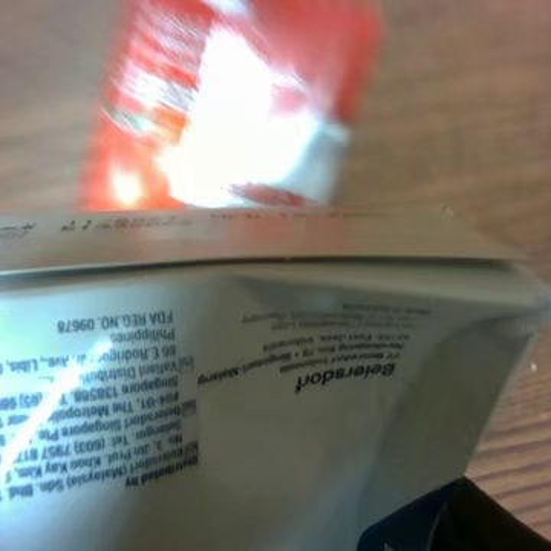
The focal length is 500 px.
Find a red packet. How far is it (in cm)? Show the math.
Position in the image: (239, 71)
Edge pixels: (103, 104), (355, 104)
Apparent size = 355 − 103 = 252 px
True size ≈ 7.1 cm
Depth = focal length × true size ÷ apparent size = 500 × 7.1 ÷ 252 = 14.1 cm
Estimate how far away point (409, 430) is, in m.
0.065
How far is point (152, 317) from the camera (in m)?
0.054
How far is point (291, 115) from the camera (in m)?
0.141
